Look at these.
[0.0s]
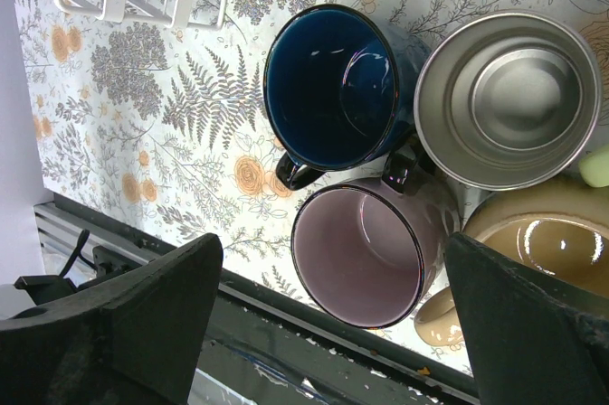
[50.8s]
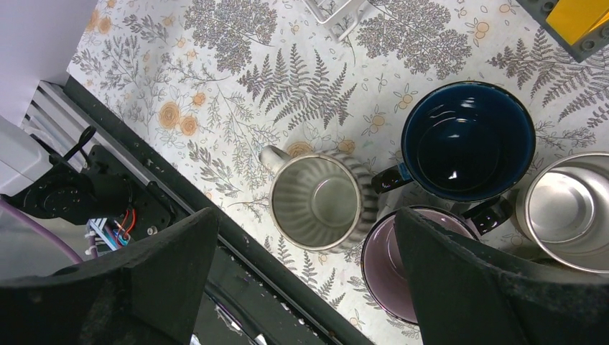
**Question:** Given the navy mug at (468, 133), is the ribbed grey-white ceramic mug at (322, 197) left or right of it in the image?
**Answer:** left

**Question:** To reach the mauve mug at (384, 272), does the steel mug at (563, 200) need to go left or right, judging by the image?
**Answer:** left

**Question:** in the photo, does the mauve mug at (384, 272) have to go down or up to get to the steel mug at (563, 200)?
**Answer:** up

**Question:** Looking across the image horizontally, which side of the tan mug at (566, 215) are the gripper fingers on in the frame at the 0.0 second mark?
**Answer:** left

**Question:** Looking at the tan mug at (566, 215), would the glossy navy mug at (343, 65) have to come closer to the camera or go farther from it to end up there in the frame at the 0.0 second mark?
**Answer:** closer

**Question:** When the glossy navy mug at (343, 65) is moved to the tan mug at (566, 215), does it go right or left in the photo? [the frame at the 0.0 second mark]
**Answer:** right

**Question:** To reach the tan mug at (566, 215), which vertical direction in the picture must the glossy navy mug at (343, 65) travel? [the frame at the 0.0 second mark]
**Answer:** down

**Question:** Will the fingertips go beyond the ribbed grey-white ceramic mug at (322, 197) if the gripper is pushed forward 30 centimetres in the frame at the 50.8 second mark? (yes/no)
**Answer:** Yes

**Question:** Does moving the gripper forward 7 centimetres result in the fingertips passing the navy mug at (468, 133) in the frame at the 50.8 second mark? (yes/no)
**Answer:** No

